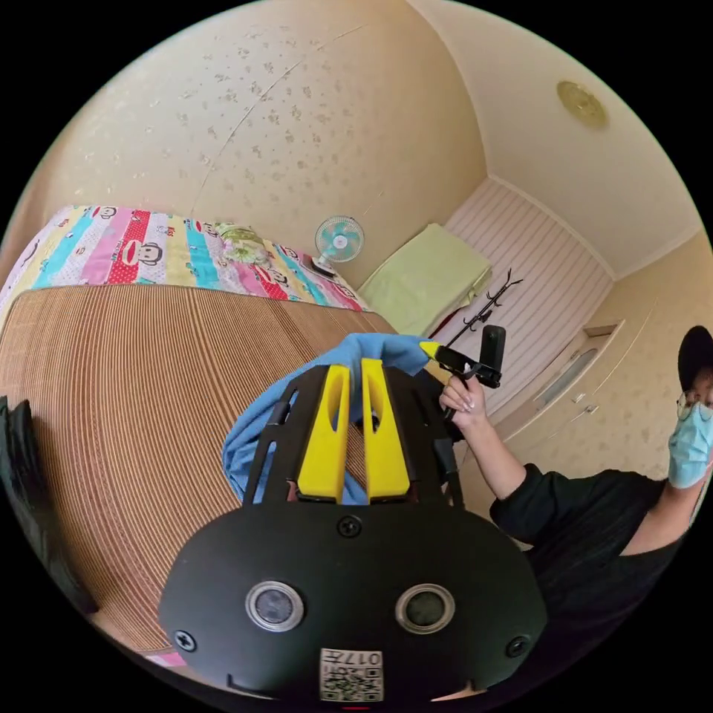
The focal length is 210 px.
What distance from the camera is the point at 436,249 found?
6.495 ft

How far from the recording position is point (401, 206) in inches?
63.32

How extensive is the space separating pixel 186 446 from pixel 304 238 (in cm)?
152.9

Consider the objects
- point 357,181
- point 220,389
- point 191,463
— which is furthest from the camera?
point 357,181

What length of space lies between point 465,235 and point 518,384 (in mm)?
1907

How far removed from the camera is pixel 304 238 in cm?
135.9

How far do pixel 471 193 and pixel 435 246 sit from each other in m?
1.109

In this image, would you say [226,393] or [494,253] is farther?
[494,253]

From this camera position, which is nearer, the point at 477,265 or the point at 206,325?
the point at 206,325

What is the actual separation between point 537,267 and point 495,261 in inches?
20.47

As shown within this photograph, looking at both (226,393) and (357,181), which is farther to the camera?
(357,181)

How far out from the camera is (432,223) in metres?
2.045

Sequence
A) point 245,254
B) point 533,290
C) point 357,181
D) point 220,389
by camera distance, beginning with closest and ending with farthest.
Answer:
point 220,389 < point 245,254 < point 357,181 < point 533,290

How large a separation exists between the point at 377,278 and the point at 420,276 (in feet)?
1.547

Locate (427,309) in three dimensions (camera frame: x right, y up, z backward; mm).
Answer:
(676, 560, -2032)

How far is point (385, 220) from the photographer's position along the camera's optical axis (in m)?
1.667

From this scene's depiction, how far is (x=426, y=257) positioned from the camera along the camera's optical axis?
2022mm

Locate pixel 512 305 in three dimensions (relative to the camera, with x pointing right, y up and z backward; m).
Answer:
(1.716, 0.664, -1.951)

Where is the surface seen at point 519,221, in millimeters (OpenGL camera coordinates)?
(1921, 1729, -1737)

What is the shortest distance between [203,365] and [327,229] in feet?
4.026

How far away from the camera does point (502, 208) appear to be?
1.802 m

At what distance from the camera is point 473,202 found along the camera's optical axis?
77.31 inches

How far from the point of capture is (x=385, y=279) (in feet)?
7.197
